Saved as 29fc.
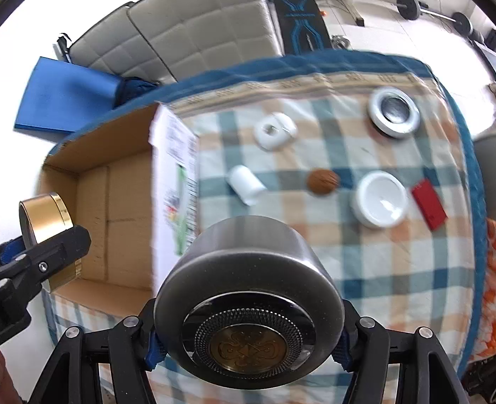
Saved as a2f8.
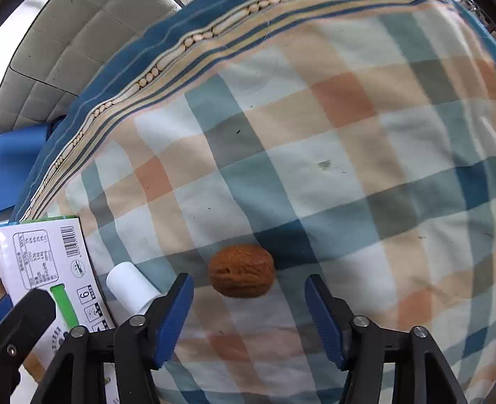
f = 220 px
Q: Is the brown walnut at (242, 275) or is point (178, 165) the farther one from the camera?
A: Point (178, 165).
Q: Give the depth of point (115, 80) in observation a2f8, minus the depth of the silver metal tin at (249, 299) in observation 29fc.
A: 80 millimetres.
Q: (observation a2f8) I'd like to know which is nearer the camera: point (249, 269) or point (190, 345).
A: Point (249, 269).
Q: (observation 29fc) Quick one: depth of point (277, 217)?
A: 271 millimetres.
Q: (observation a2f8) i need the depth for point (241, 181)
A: 128 millimetres.
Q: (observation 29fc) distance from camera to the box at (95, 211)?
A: 351 millimetres.
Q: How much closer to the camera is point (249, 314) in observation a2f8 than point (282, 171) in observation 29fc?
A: 146 millimetres.
